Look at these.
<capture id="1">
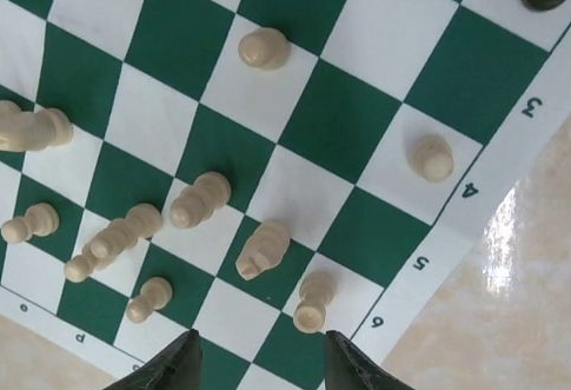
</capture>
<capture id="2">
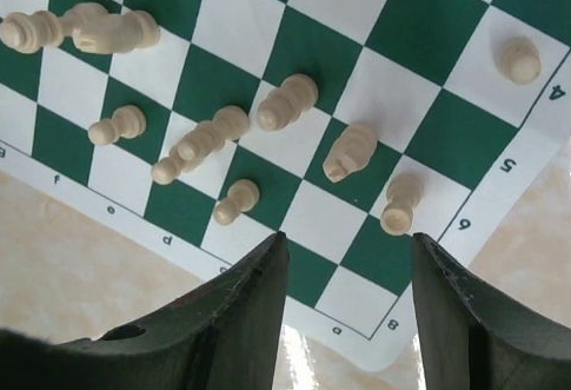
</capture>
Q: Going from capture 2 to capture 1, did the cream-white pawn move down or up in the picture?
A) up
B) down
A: B
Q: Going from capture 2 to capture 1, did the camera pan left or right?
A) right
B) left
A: A
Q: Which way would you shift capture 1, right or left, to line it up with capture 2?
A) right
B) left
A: A
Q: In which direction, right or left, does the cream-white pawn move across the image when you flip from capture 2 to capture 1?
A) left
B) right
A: A
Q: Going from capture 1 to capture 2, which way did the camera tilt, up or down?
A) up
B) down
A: B
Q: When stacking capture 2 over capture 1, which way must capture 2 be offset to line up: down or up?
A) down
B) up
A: A
